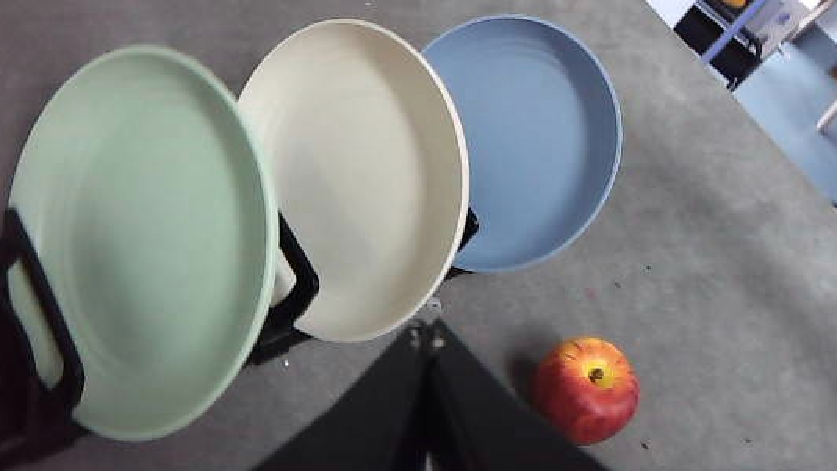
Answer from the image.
Which way should the gripper drift, left or right, to bump into the pale mint-green plate at pixel <144, 201>?
left
Which way should the wrist camera pan, right or left, to push the pale mint-green plate at pixel <144, 201> out of the image soonest?
right
Which half of the picture would contain the apple, right or left, after a flip that keeps the left and right edges where they are?
right
